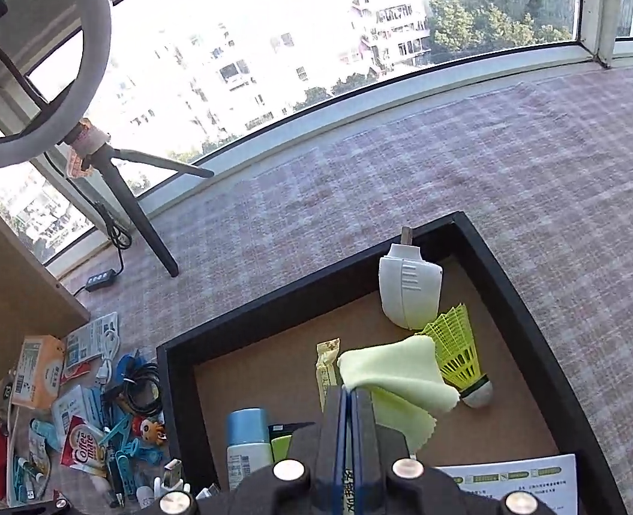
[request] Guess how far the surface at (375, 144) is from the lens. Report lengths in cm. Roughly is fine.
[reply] 49 cm
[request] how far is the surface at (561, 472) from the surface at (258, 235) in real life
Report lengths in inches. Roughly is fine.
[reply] 16 in
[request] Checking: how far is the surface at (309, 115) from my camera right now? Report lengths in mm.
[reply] 558 mm
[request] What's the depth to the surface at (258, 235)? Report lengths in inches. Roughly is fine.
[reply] 18 in
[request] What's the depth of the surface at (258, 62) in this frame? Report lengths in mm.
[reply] 492 mm
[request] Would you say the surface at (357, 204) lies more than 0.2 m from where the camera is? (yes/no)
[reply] yes
